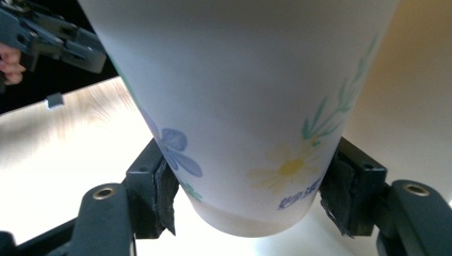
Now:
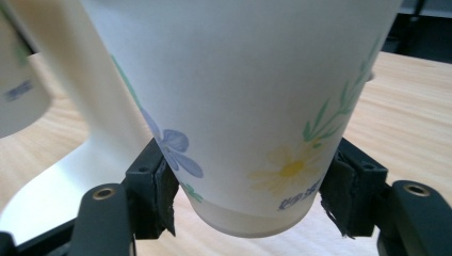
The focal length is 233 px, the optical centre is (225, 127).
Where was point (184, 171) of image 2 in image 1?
on the gripper
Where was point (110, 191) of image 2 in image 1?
on the gripper
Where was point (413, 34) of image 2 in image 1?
out of view
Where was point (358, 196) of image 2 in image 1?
on the gripper
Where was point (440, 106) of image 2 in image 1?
out of view
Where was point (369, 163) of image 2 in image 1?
on the gripper
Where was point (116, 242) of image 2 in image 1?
on the gripper
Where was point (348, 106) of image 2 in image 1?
on the gripper
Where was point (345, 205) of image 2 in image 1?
on the gripper
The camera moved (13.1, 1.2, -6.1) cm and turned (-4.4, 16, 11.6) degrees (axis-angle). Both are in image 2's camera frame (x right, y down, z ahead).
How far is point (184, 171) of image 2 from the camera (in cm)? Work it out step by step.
Same point in image 1: it moves with the camera, so can't triangulate
Estimated depth ≈ 6.4 cm
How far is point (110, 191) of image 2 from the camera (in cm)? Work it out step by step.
Same point in image 1: it moves with the camera, so can't triangulate
Estimated depth ≈ 6.6 cm
